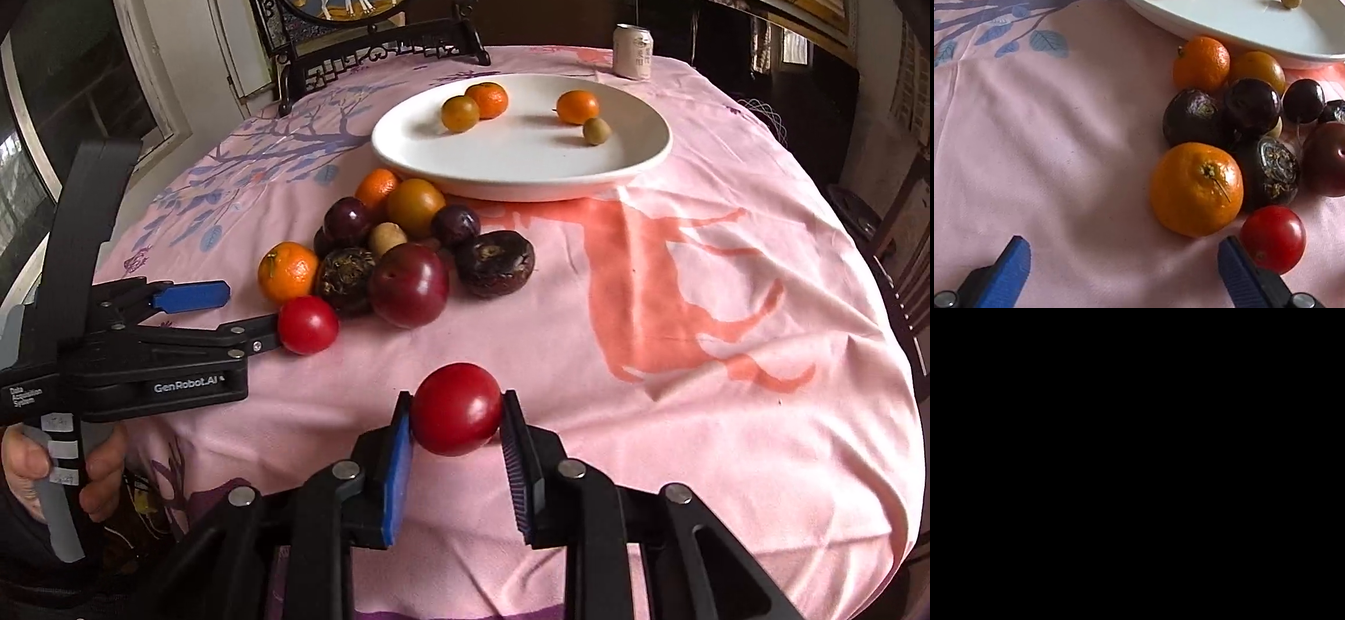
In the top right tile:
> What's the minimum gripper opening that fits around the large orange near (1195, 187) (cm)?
3.9 centimeters.
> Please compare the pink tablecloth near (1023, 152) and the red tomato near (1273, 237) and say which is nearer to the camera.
The red tomato.
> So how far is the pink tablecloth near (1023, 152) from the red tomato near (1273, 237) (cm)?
12.8 centimeters.
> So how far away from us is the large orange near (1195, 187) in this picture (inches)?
4.4 inches.
